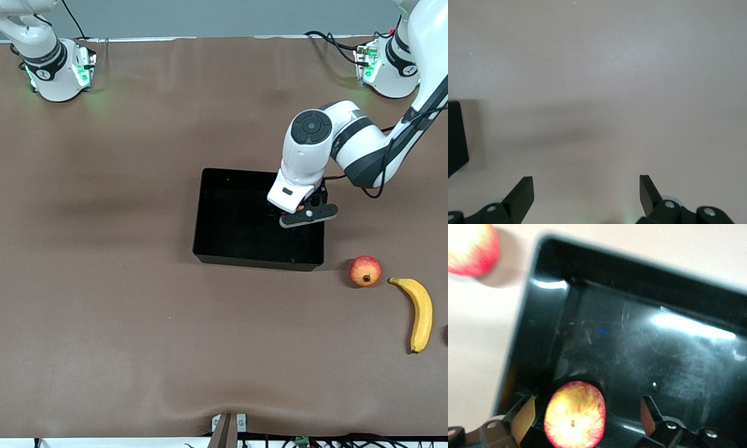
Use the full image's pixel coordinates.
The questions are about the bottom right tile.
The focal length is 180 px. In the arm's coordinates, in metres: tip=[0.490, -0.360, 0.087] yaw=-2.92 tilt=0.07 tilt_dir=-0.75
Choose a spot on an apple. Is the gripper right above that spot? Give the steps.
Apple: pixel (574, 414)
Going straight down, the gripper lands at: (591, 390)
Offset right in the picture ~ -0.017 m
Offset up in the picture ~ -0.019 m
Picture right, in the arm's axes = (cos(yaw), sin(yaw)) = (cos(-2.92), sin(-2.92)) = (-0.976, -0.220)
Picture up, in the arm's axes = (-sin(yaw), cos(yaw)) = (0.220, -0.976)
Move = offset right * picture right + offset up * picture up = -0.017 * (-0.976, -0.220) + (-0.019) * (0.220, -0.976) = (0.012, 0.022) m
New position = tip + move = (0.490, -0.360) + (0.012, 0.022) = (0.502, -0.338) m
Distance to move = sqrt(0.012**2 + 0.022**2) = 0.025 m
Lined up (within 0.02 m)? 0.025 >= 0.02, so no
